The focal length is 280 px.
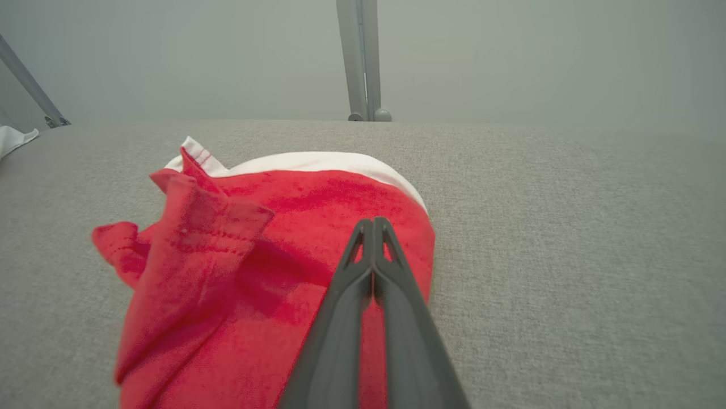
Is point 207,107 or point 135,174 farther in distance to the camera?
point 207,107

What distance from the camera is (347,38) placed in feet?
1.683

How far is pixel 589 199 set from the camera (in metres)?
0.199

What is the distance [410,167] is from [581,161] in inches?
5.71

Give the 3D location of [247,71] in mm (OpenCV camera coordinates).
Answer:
(-250, -285, 599)

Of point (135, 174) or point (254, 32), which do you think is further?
point (254, 32)

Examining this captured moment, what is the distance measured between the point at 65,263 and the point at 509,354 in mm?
295

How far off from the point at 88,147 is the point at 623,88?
0.799 meters

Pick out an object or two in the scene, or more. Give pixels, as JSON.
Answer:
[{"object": "red garment", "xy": [255, 255]}]

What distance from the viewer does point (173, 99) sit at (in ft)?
2.263

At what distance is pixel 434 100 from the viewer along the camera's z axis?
56.0 cm

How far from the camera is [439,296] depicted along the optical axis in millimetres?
153

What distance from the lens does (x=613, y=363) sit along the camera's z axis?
0.123 m

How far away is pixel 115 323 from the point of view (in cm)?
15.7

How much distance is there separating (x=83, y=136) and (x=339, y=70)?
0.430 m

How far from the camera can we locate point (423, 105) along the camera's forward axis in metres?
0.574

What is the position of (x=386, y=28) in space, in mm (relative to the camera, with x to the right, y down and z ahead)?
(43, -311, 491)

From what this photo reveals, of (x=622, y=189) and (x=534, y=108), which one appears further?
(x=534, y=108)
